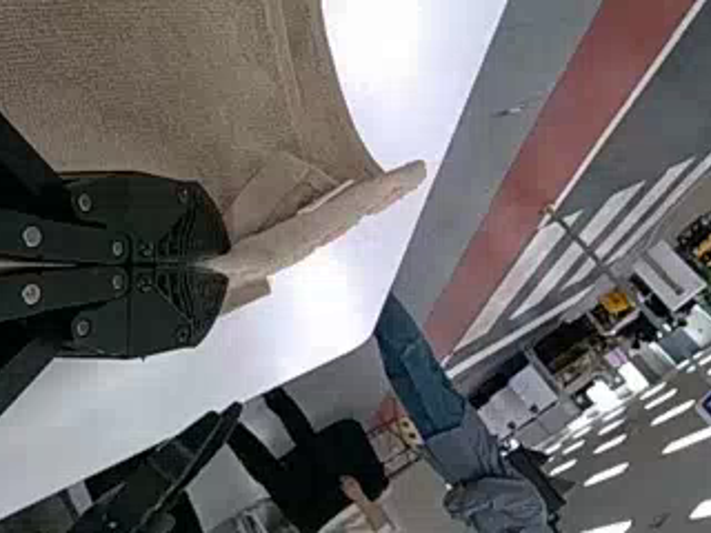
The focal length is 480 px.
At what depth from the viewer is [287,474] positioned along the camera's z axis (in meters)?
2.65

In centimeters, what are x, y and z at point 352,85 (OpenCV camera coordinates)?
(-0.2, -14.3, 37.8)

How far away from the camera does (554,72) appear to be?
80.61 inches

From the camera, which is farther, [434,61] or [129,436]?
[129,436]

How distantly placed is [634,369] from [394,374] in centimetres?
904.5

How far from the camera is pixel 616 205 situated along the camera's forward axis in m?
4.47

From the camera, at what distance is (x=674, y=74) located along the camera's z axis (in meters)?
2.82

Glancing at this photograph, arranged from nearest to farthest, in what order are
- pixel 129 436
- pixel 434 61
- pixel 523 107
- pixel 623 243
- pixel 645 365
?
pixel 434 61 → pixel 129 436 → pixel 523 107 → pixel 623 243 → pixel 645 365

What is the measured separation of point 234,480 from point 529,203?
3.81 metres

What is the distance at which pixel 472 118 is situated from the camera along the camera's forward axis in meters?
2.00

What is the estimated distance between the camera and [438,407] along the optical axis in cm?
236.8

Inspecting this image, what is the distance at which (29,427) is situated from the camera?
1.698 ft

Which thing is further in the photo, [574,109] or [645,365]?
[645,365]

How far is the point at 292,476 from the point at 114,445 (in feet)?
7.22

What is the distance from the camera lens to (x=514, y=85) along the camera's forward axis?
1.97m

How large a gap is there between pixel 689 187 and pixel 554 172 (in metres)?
3.96

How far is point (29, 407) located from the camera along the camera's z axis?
0.49m

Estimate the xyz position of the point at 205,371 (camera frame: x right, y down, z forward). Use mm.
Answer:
(-188, 134, 625)

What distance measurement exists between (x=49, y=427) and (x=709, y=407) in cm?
315.4

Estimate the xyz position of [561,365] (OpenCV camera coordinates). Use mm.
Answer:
(3959, 1902, 8973)

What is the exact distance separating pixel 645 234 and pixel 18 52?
24.437ft

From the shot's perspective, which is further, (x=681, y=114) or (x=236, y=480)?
(x=236, y=480)

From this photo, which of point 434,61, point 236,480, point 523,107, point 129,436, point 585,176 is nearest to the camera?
point 434,61
